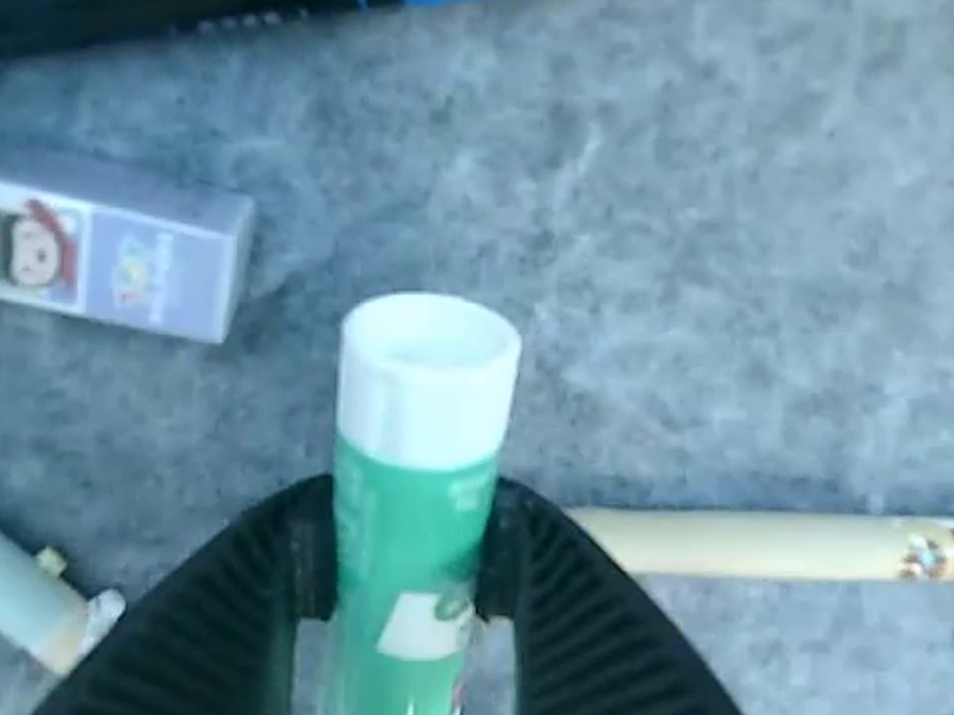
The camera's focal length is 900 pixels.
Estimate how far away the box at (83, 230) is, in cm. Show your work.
Real span ≈ 2.0 cm
Opposite edges: (66, 313), (99, 161)
Apparent span = √((99 - 66)² + (313 - 161)²) = 156 px
Distance = focal length · real span / apparent span = 900 · 2.0 / 156 = 11.5 cm
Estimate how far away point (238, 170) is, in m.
0.120
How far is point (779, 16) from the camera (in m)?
0.110
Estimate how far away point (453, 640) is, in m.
0.122
